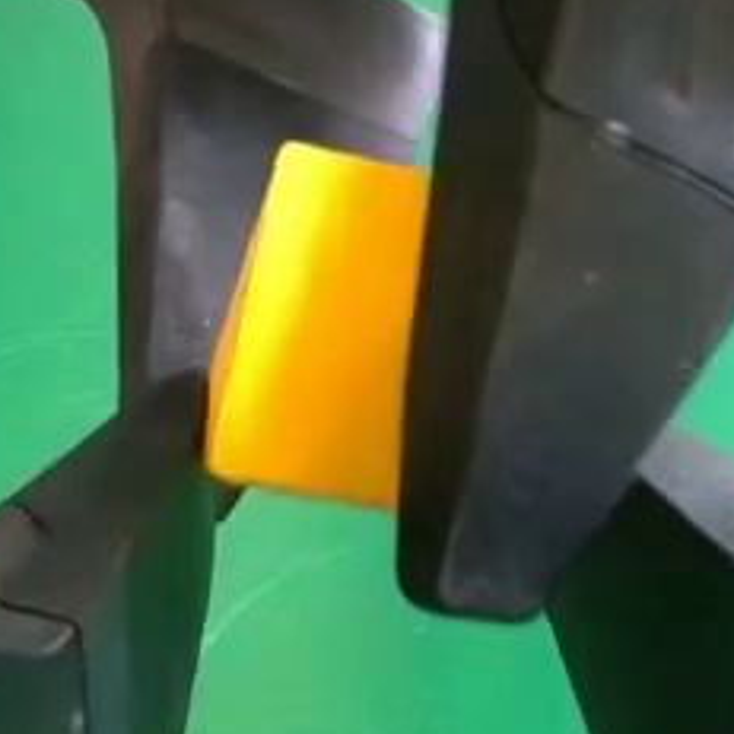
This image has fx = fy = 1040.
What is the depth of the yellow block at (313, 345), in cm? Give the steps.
Real size ≈ 3.0 cm
Opposite edges: (299, 492), (333, 154)
Size in the image = √((333 - 299)² + (492 - 154)²) = 340 px
Distance from the camera = focal length · real size / size in the image = 1040 · 3.0 / 340 = 9.2 cm
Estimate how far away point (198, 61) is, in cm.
12.6
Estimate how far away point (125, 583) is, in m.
0.068
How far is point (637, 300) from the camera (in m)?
0.076
